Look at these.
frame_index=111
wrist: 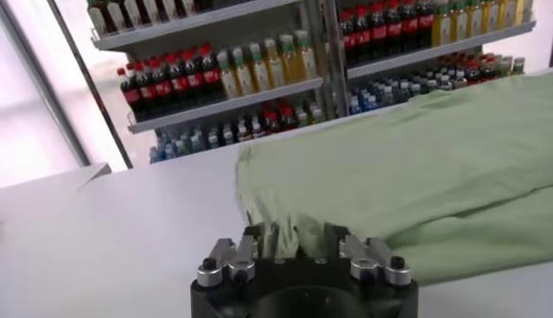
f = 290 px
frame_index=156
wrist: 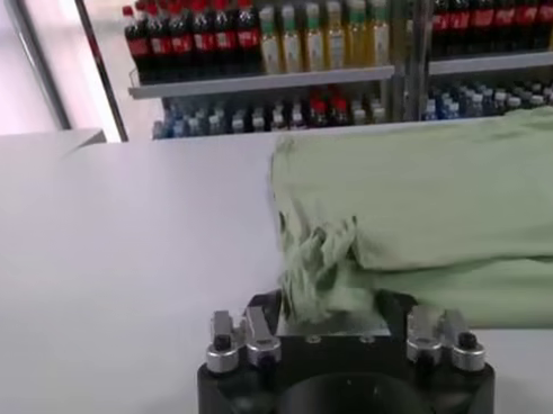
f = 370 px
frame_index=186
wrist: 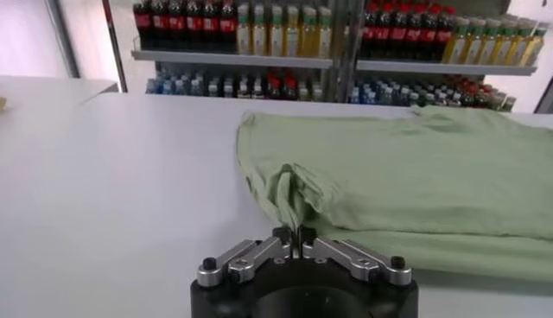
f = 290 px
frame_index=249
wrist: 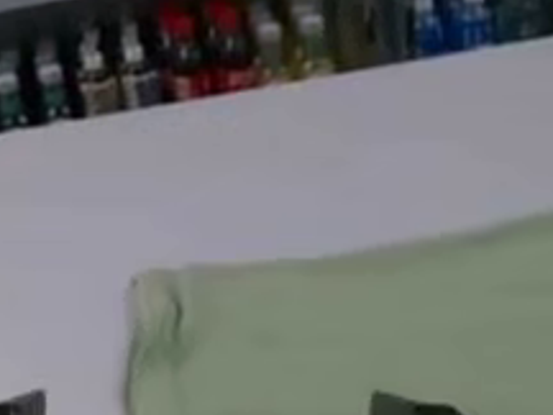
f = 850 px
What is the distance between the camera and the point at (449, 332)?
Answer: 0.33 meters
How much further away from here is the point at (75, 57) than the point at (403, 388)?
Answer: 1.13 meters
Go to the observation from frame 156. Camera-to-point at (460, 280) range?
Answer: 0.23 meters
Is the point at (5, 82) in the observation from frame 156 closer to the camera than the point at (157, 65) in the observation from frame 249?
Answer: No
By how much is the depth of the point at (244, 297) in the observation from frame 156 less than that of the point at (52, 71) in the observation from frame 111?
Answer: 1.54 meters
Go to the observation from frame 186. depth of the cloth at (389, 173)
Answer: 0.36 meters
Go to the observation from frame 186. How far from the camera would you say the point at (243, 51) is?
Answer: 1.27 meters
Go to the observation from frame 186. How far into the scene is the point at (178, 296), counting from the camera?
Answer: 0.20 meters
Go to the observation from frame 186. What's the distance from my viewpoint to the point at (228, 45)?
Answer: 1.27 meters
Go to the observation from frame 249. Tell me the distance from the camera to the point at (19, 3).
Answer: 1.25 meters
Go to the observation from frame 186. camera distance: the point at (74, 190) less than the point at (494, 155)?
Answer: Yes
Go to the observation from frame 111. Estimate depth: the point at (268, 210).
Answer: 0.30 meters
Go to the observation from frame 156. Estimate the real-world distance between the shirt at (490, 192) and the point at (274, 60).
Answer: 1.04 meters
